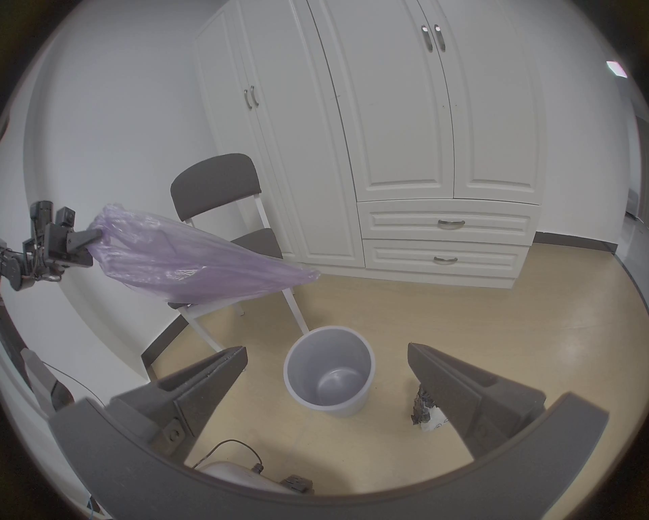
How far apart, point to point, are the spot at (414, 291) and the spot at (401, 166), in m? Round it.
Just about 0.58 m.

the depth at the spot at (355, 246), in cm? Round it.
Roughly 89 cm from the viewpoint.

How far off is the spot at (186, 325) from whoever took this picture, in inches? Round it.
37 in.

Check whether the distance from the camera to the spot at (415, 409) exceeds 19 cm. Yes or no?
yes

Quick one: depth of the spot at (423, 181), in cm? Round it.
Around 58 cm.

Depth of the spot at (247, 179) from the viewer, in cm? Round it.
I'd say 66 cm.

